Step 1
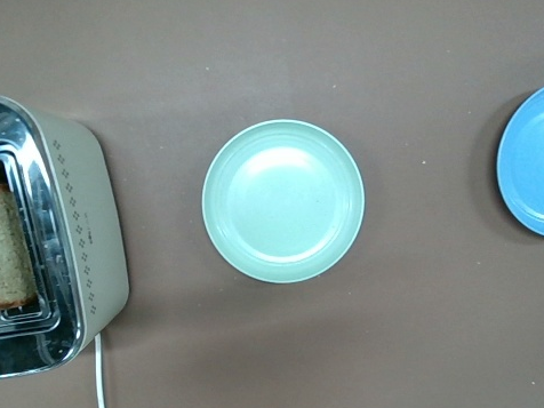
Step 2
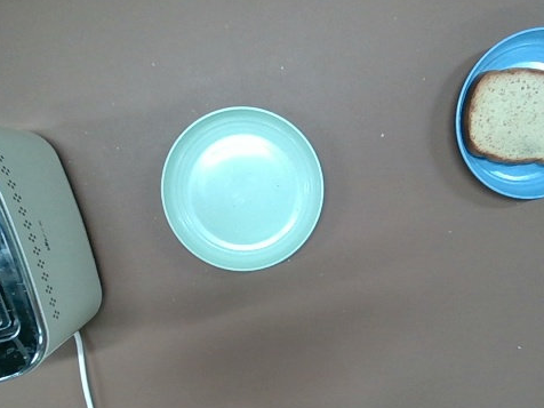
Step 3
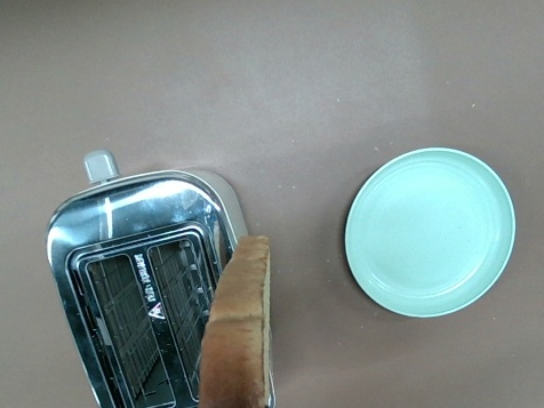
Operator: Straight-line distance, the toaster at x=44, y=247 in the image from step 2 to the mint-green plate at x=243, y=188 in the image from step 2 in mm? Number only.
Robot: 239
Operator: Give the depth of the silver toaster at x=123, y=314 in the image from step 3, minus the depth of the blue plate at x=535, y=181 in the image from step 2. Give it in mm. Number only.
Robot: -195
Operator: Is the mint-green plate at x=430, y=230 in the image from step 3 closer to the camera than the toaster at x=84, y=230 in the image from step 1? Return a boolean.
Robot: false
